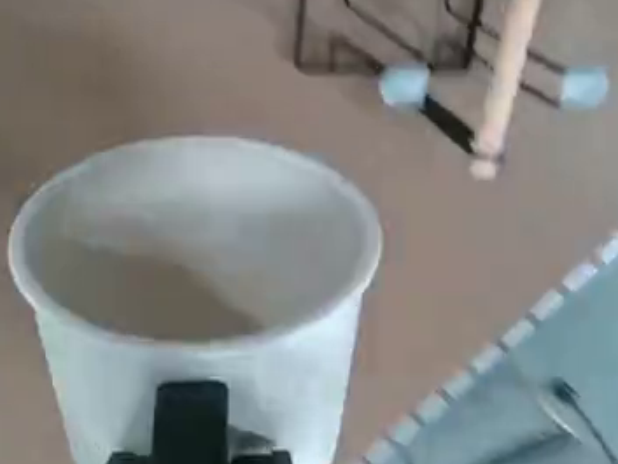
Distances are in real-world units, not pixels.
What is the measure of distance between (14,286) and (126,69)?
0.674ft

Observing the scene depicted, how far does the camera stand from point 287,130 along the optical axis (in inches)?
20.56

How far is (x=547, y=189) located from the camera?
1.994 ft

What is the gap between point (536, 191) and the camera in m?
0.606

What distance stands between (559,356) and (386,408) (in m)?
1.364

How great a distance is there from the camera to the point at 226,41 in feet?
1.566

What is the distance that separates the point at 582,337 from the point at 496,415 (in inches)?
24.41

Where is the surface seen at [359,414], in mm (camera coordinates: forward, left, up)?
(699, -52, -189)

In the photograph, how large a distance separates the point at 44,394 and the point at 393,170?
369 mm

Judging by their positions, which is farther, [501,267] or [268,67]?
[501,267]

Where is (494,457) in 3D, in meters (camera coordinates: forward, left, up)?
(1.368, -0.369, -0.453)

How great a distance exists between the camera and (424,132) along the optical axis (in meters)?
0.552

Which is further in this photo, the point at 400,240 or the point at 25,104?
the point at 400,240

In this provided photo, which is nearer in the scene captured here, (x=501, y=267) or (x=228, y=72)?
(x=228, y=72)

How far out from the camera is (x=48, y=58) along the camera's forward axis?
0.452 metres

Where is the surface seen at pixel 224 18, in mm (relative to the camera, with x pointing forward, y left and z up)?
(470, 58, 146)

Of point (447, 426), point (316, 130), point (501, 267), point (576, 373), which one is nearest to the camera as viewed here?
point (316, 130)

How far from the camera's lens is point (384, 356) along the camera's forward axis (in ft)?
2.184

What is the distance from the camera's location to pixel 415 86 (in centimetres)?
35.3

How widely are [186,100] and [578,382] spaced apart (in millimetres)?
1801

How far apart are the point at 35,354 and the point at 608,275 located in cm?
161.0

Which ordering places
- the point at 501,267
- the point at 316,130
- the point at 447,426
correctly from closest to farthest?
the point at 316,130, the point at 501,267, the point at 447,426

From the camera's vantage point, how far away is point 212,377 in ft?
0.425
